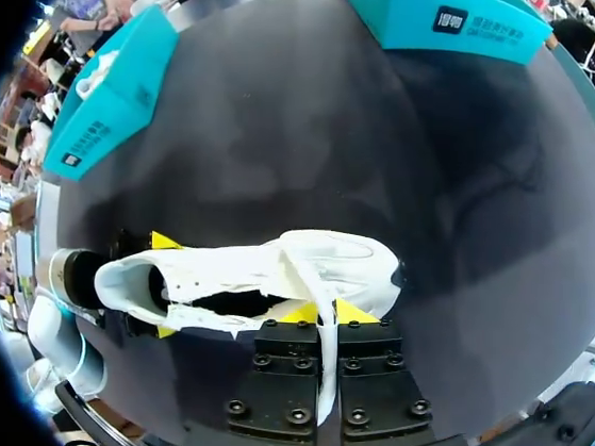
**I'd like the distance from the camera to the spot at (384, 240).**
Approximately 21.9 centimetres.

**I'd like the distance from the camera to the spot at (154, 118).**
Approximately 31.8 centimetres.

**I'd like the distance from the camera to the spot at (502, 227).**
Approximately 18.8 centimetres.

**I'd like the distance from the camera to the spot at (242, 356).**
Approximately 23.4 centimetres.

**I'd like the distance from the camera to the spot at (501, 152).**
Approximately 19.6 centimetres.

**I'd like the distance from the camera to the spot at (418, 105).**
Approximately 22.8 centimetres.

